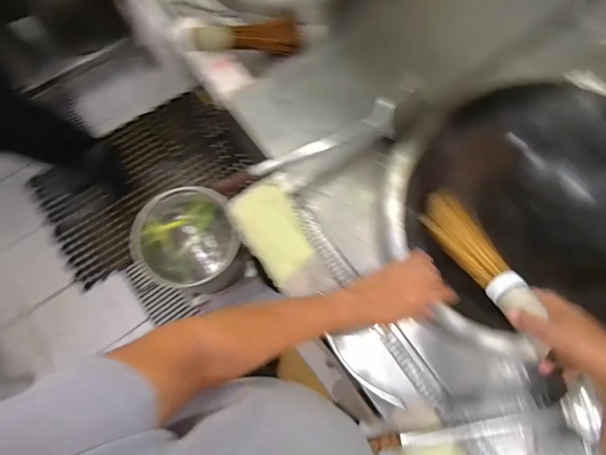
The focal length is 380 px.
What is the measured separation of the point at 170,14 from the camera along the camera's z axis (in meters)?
0.970

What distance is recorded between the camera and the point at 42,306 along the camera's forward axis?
5.219 feet

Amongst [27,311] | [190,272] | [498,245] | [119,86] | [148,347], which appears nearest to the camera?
[148,347]

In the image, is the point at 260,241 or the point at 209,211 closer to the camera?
the point at 260,241

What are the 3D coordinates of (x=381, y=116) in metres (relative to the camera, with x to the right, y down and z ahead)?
(0.171, -0.242, 0.826)

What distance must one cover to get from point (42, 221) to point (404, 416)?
1755mm

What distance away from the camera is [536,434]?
0.725m

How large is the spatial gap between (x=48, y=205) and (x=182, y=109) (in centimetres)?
76.0

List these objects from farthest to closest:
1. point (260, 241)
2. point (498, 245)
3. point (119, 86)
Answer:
point (119, 86), point (260, 241), point (498, 245)

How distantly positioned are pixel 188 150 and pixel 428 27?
1.211 meters

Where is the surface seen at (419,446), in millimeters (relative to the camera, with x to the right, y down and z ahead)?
(205, 385, 670)

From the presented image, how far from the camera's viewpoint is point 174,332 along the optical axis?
0.383 metres

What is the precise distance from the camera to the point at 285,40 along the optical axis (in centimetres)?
98.5

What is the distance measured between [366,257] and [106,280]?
4.077 feet

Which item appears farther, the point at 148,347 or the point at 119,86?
the point at 119,86

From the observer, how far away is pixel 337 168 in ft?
2.760

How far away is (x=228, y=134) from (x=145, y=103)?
414 mm

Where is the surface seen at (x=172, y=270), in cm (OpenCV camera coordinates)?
(-34.9, 11.4, 101.7)

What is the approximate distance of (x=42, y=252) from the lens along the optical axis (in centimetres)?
168.4

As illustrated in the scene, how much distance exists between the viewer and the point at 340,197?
39.95 inches

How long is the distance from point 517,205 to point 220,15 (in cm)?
85.4

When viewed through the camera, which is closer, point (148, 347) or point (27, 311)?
point (148, 347)

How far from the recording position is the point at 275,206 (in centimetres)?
84.5
